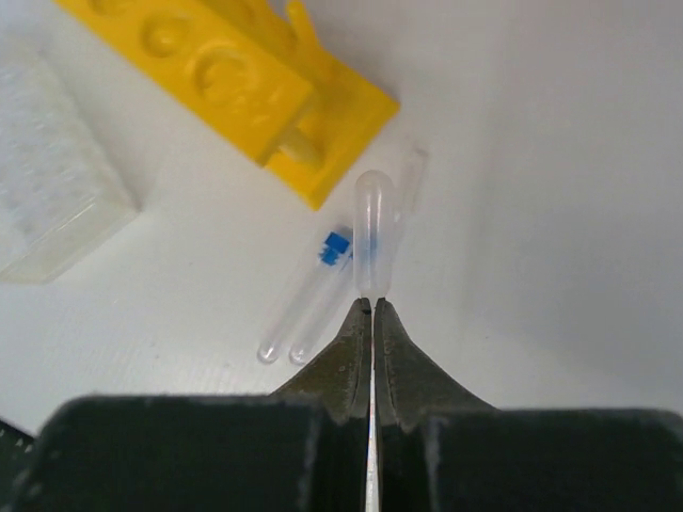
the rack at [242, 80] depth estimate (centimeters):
18.8
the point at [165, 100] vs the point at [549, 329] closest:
point at [549, 329]
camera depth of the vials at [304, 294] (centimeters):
26.7
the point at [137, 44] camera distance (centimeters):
19.7
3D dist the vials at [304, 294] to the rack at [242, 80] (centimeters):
12.4
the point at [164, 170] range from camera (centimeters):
29.2
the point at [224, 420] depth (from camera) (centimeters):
3.4
